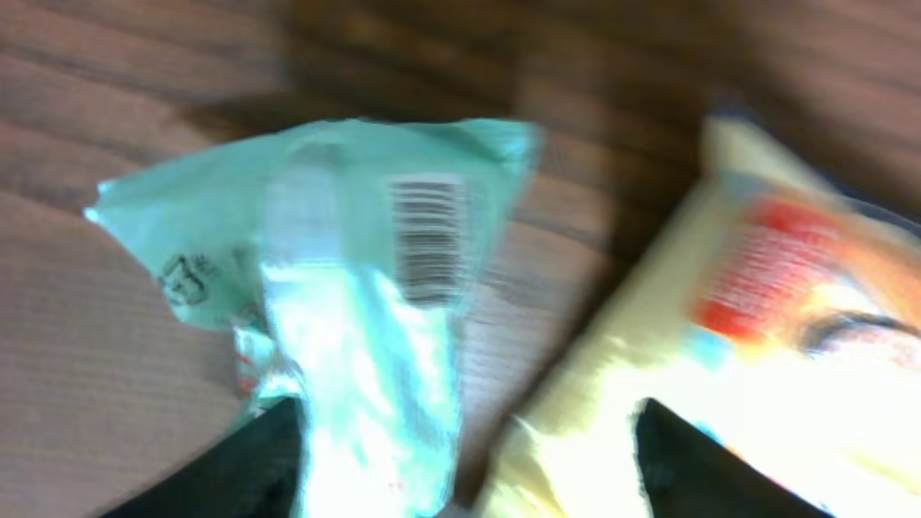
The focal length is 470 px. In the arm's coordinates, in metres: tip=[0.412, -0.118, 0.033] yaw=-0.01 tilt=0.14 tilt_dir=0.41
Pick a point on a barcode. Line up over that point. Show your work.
Barcode: at (429, 200)
Spot straight below the gripper: (444, 328)
Gap right in the picture ≈ -0.005 m
Gap up in the picture ≈ 0.045 m
Picture right, in the arm's axes = (cos(yaw), sin(yaw)) = (cos(-0.01), sin(-0.01)) = (1.000, -0.010)
Picture up, in the arm's axes = (-sin(yaw), cos(yaw)) = (0.010, 1.000)
Move = gap right × picture right + gap up × picture up = -0.005 × (1.000, -0.010) + 0.045 × (0.010, 1.000) = (-0.005, 0.045) m
Goal = tip + move = (0.412, -0.118) + (-0.005, 0.045) = (0.407, -0.073) m
Length of the move = √((-0.005)² + 0.045²) = 0.045 m
Lined up before the move (within 0.02 m)? 0.045 ≥ 0.02, so no
